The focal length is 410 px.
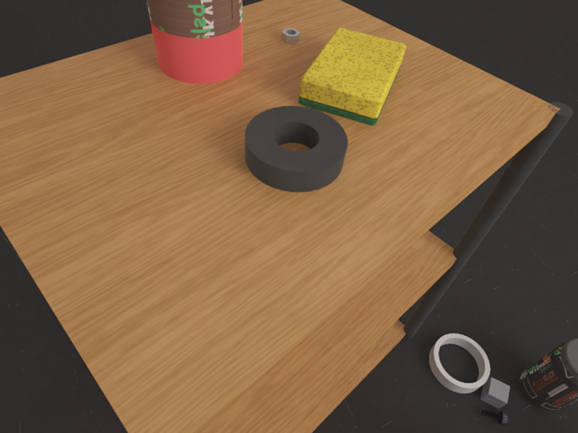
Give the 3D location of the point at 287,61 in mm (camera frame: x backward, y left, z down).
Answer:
(-386, 1, -146)

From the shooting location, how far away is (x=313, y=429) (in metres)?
0.598

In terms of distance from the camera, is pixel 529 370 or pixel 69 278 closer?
pixel 69 278

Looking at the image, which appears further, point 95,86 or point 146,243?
point 95,86

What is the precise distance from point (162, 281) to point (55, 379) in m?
0.542

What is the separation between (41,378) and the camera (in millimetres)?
629

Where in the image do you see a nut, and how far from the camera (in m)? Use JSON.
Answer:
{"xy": [290, 36], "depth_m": 0.402}

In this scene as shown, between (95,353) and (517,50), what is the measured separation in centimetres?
170.6

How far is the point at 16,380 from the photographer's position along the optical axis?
624 mm

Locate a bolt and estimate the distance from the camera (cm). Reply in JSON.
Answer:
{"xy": [498, 416], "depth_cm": 63.2}

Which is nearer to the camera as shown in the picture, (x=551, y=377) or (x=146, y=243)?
(x=146, y=243)

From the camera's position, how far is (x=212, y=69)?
344 mm

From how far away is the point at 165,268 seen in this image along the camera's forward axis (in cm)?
23.0

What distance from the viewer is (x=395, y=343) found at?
27.32 inches

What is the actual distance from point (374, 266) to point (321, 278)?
33mm

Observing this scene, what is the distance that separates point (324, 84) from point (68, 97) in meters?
0.202

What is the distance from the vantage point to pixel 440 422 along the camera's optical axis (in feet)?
2.075

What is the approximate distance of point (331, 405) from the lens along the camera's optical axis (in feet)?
2.037

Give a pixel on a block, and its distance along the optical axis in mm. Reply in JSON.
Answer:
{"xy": [495, 392], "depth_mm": 639}

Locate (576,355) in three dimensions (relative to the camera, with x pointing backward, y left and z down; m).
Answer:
(-0.582, -0.408, 0.197)
